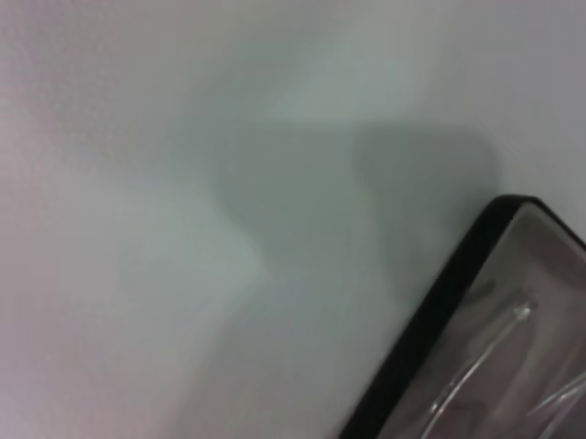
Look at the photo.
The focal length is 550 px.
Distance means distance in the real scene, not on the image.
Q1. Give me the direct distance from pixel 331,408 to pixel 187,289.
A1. 6.9 cm or so.

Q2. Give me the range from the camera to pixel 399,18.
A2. The depth is 17.6 cm.

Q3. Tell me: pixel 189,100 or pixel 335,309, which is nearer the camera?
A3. Pixel 189,100 is nearer.

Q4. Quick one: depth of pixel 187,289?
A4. About 16.4 cm from the camera.

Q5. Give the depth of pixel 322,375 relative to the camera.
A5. Roughly 18.9 cm.

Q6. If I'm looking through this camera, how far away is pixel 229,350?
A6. 17.3 cm.

